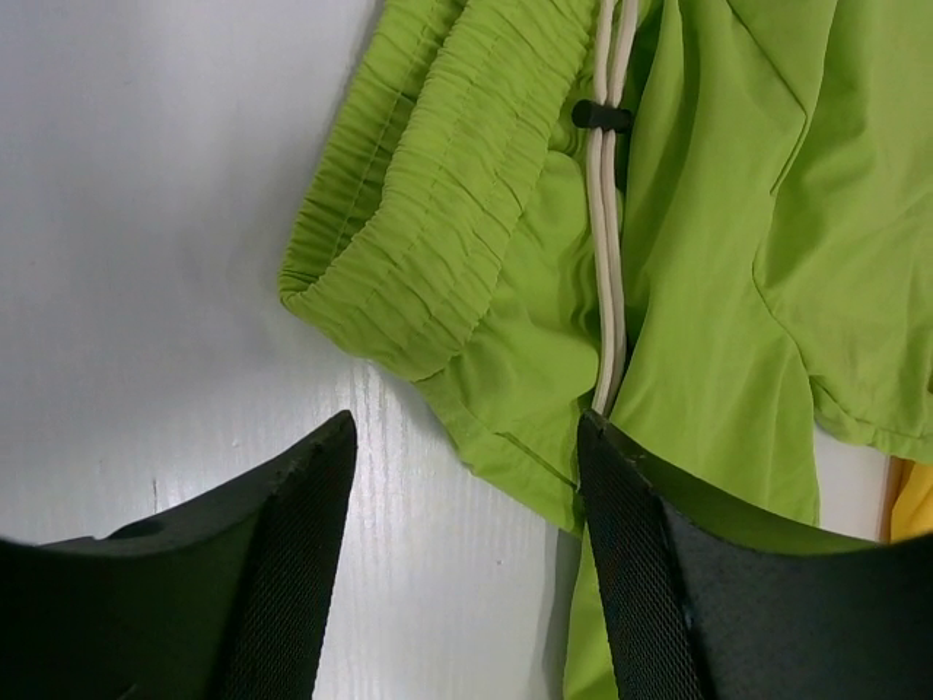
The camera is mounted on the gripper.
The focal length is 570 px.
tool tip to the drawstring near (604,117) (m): 0.115
